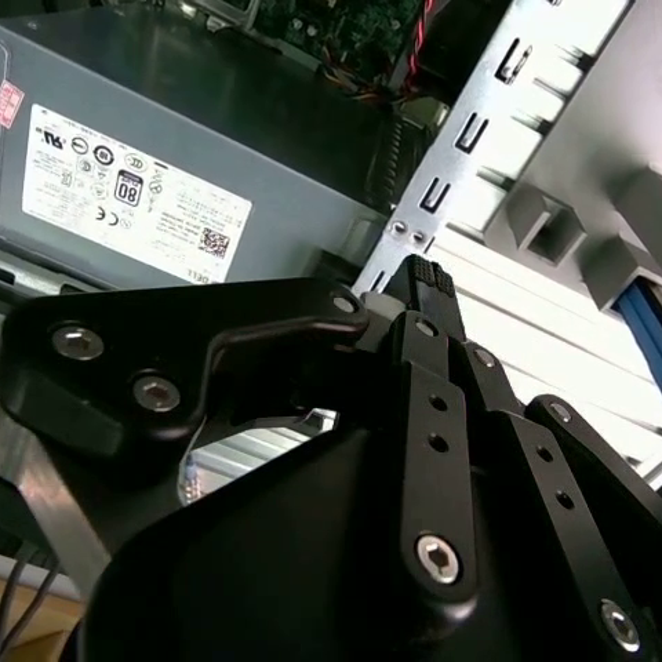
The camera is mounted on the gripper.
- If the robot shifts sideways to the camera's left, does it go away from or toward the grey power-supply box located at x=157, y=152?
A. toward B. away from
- A.
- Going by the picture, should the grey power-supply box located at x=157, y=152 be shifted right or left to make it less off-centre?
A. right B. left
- A.
